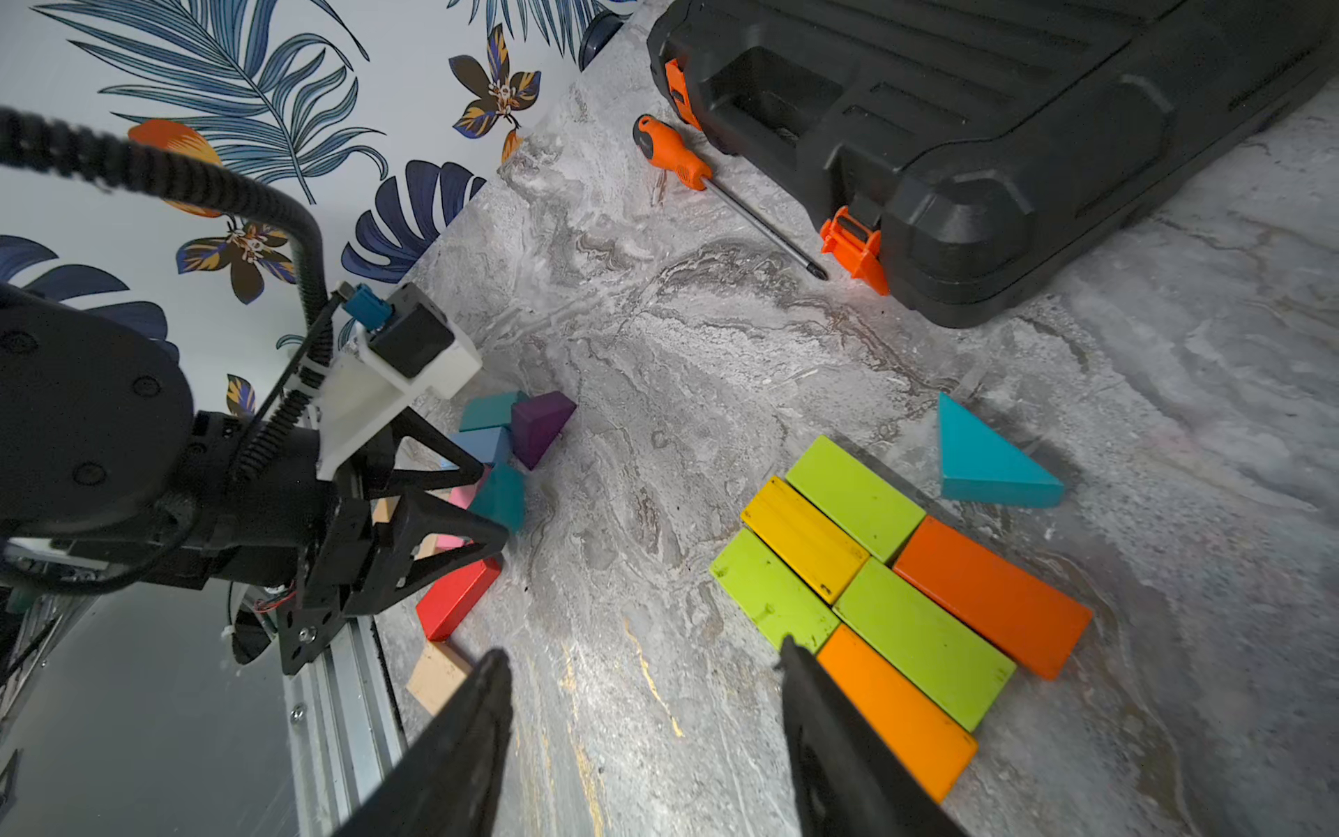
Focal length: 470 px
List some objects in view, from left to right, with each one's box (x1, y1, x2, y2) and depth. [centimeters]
- beige wooden block: [407, 642, 471, 715], 29.9 cm
- red block: [416, 558, 501, 642], 31.5 cm
- purple block: [510, 391, 577, 470], 34.4 cm
- orange screwdriver: [633, 114, 829, 281], 41.2 cm
- black tool case: [648, 0, 1339, 327], 20.7 cm
- green block: [711, 529, 840, 654], 22.9 cm
- yellow block: [741, 476, 870, 605], 22.9 cm
- green block: [786, 436, 925, 564], 22.2 cm
- orange block: [817, 624, 978, 803], 17.9 cm
- green block: [835, 561, 1016, 732], 18.6 cm
- orange block: [893, 517, 1093, 679], 18.1 cm
- blue block: [939, 393, 1064, 508], 19.8 cm

